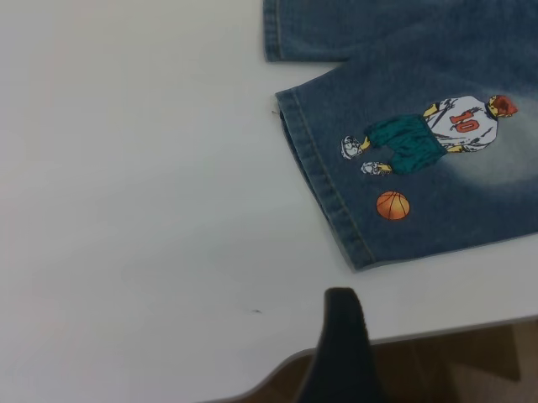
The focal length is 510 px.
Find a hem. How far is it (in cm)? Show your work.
Location: (298, 133)
Edges: (309, 186), (330, 176)
Size in pixels = √((330 − 309)² + (186 − 176)²) = 23 px
Physical size ≈ 2.0 cm
Depth = focal length × physical size / size in pixels = 510 × 2.0 / 23 = 44.3 cm
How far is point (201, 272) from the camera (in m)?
0.396
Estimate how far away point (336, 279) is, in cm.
38.7
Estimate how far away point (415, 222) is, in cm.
40.4
